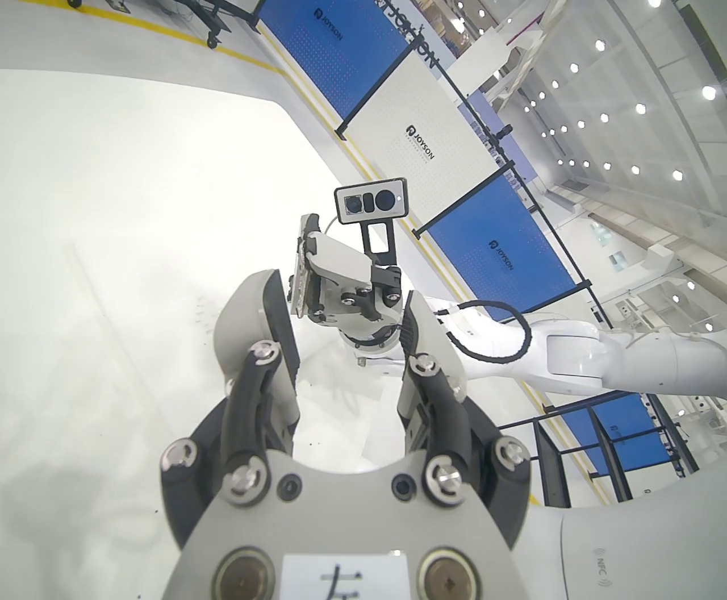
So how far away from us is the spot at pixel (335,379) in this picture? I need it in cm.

Depth: 39 cm.

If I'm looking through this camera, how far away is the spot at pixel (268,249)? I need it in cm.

It's 40 cm away.

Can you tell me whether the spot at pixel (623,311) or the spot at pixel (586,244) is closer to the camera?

The spot at pixel (623,311), I think.

